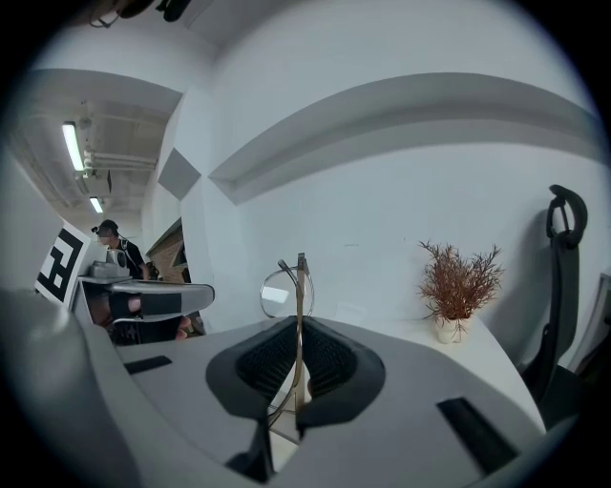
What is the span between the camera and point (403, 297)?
407 millimetres

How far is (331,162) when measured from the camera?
47.8 cm

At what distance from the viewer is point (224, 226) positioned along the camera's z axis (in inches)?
26.74

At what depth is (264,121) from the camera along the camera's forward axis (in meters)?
0.405

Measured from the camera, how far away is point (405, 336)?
0.335m

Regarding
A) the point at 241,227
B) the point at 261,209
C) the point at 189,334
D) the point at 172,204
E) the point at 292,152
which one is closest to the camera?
the point at 292,152

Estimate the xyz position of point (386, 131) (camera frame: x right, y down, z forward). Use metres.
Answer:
(0.273, -0.381, 0.372)

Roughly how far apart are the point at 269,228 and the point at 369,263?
0.445 meters

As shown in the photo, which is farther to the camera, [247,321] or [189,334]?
[189,334]

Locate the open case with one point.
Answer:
(154,298)

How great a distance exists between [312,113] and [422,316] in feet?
2.483

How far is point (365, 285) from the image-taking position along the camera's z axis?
46.8cm

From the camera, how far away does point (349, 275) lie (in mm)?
491

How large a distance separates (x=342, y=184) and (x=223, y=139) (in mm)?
571

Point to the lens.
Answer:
[284,294]

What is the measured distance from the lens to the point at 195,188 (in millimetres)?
633

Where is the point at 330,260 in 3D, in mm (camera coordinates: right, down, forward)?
(95, 60, 522)

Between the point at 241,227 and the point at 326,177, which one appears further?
the point at 241,227

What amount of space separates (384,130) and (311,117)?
9.73 inches
